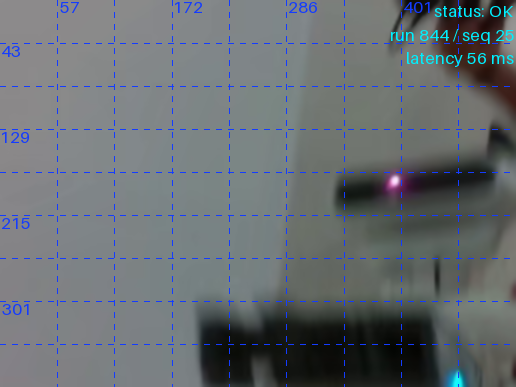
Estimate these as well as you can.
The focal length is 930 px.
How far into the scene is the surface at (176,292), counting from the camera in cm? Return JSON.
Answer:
{"result_cm": 78.5}
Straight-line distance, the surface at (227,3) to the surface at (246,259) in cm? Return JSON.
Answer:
{"result_cm": 21.7}
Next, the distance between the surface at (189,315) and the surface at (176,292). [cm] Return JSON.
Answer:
{"result_cm": 2.2}
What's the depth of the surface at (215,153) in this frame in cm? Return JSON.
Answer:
{"result_cm": 79.5}
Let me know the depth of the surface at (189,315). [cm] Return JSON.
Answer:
{"result_cm": 78.4}
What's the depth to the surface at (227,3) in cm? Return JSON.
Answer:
{"result_cm": 80.5}
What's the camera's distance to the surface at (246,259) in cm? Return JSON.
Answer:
{"result_cm": 78.8}
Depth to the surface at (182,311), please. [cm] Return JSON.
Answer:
{"result_cm": 78.4}
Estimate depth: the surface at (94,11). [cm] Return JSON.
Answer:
{"result_cm": 80.4}
